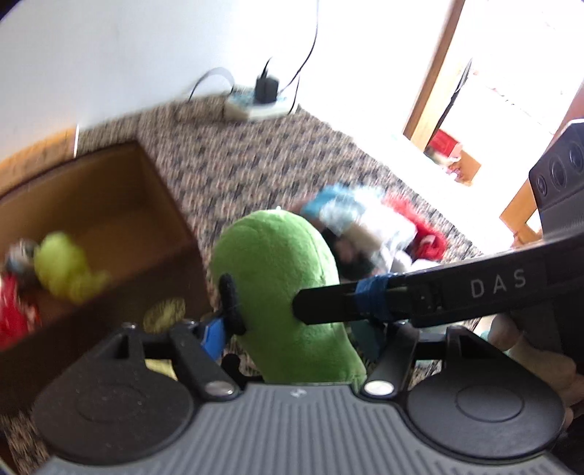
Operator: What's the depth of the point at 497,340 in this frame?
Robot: 10.0 centimetres.
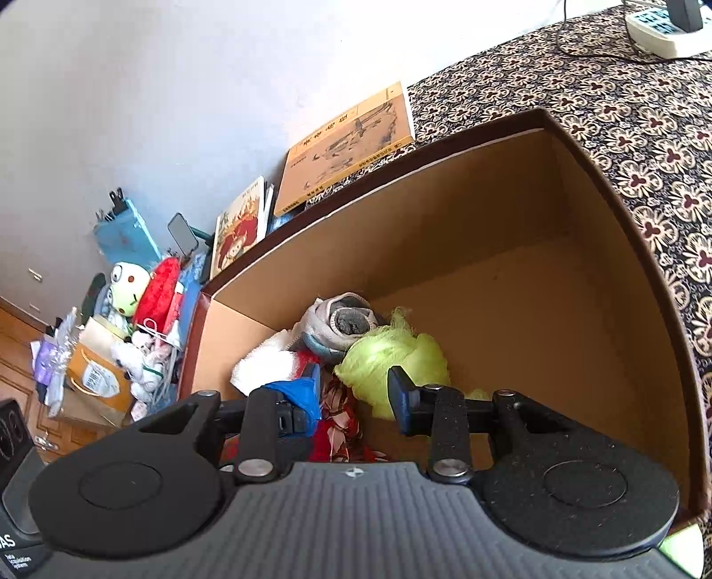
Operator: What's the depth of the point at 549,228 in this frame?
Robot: 21.3 centimetres.
